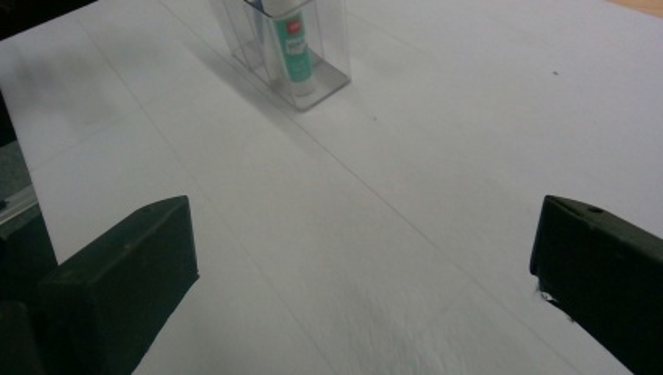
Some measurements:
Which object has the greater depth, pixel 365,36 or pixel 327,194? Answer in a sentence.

The farther one is pixel 365,36.

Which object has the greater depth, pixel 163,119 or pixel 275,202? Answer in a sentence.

The farther one is pixel 163,119.

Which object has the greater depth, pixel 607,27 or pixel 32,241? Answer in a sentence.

The farther one is pixel 607,27.

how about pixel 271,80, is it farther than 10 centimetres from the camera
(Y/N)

Y.

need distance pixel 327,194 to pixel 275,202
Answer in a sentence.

The distance is about 3.7 centimetres.

